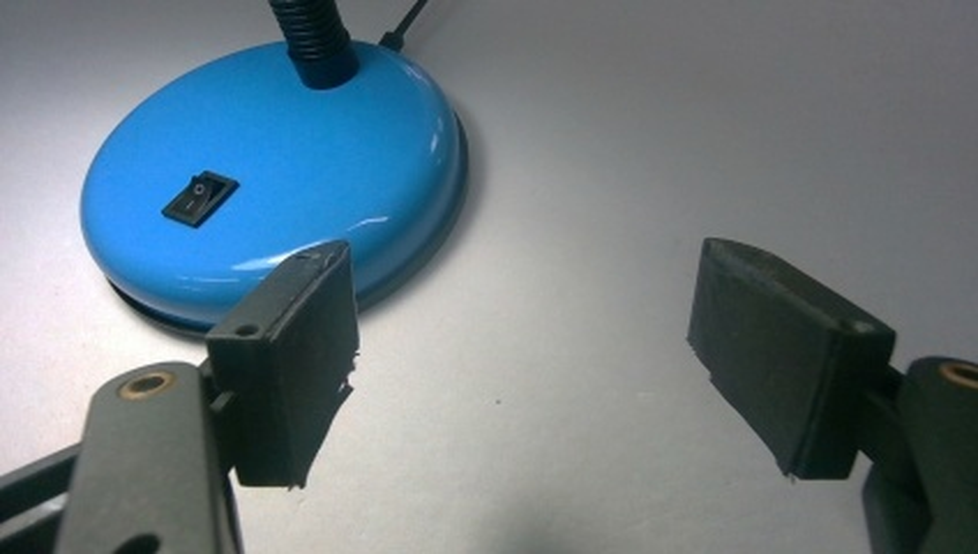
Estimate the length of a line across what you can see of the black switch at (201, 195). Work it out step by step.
Physical span ≈ 2.0 cm
Opposite edges: (177, 220), (222, 175)
Span in pixels = √((222 - 177)² + (220 - 175)²) = 64 px
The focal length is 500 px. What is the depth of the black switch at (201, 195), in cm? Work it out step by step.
Distance from the camera = focal length × physical span / span in pixels = 500 × 2.0 / 64 = 15.6 cm
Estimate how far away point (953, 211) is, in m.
0.174
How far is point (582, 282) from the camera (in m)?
0.167
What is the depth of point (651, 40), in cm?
24.1
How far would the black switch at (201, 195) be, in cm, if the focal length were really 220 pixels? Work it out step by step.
Distance from the camera = focal length × physical span / span in pixels = 220 × 2.0 / 64 = 6.9 cm
